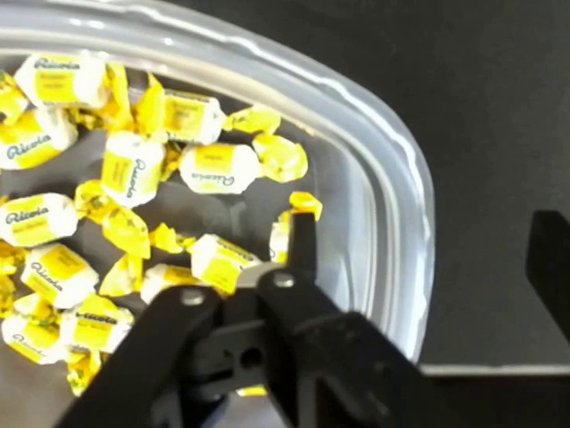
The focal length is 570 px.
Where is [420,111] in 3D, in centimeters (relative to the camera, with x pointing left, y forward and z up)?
(-4.7, 19.5, 3.6)

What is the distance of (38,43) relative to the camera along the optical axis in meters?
0.151

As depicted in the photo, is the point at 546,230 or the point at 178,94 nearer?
the point at 546,230

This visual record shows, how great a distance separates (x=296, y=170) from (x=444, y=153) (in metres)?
0.053

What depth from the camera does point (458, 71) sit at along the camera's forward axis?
18.9cm

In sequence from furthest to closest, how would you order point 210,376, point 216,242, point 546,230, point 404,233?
point 216,242, point 404,233, point 546,230, point 210,376

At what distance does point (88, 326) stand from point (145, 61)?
119 mm

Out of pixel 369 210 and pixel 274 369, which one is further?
pixel 369 210

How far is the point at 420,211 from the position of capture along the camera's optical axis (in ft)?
0.576

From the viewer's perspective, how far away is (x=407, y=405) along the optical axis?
0.077 m

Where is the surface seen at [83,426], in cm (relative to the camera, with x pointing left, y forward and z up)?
(2.9, 8.5, -3.0)

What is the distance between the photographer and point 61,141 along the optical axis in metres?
0.201

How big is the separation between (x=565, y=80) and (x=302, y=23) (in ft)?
0.299

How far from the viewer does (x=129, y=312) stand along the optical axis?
0.231 meters

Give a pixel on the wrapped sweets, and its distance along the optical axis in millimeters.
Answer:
[126,228], 213 millimeters

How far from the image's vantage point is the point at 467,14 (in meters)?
0.181

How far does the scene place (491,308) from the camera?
22.3 centimetres

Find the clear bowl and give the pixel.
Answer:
(412, 224)

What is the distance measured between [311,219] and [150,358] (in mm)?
68
